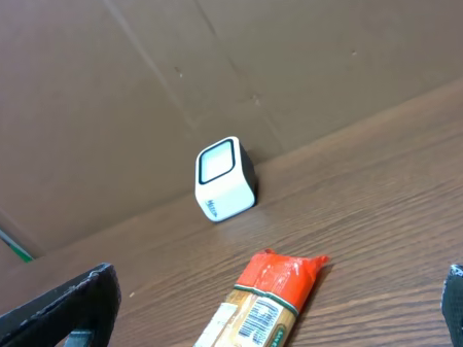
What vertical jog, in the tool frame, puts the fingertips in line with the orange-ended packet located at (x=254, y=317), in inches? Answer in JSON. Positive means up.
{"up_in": -7.0}
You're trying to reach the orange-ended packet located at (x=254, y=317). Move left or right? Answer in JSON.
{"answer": "left"}
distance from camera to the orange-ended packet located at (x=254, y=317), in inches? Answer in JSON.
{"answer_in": 11.6}
